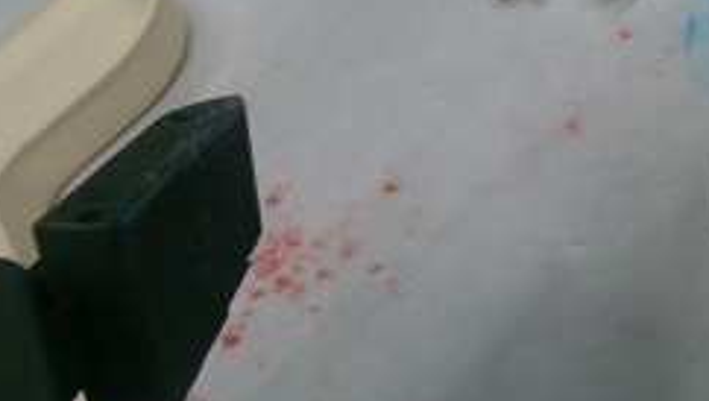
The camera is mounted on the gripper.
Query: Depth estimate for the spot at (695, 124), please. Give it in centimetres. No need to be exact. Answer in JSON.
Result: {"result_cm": 13}
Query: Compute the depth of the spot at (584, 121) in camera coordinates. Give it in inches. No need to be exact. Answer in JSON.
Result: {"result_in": 6}
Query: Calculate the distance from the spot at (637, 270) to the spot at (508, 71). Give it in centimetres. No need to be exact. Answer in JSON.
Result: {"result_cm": 6}
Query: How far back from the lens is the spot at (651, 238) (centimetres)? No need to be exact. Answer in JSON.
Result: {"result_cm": 12}
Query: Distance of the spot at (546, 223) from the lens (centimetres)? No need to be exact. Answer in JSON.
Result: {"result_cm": 13}
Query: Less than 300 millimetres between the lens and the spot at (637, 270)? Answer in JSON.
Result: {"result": true}
